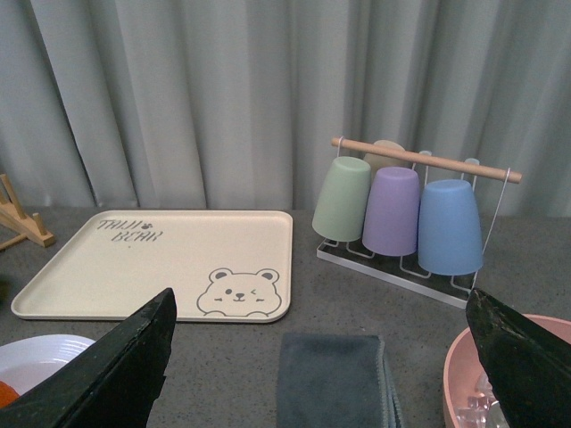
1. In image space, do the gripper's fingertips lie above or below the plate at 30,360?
The gripper's fingertips appear above the plate at 30,360 in the 2D image.
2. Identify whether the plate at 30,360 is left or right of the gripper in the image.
I'd say left.
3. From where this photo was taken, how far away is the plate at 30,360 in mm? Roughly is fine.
It's roughly 390 millimetres from the lens.
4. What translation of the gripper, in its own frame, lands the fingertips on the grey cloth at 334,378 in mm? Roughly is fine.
Move the gripper 42 millimetres right, 265 millimetres down and 164 millimetres forward.
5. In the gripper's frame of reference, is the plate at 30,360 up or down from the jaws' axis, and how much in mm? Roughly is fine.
Roughly 263 millimetres down.
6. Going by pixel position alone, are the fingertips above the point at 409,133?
No.
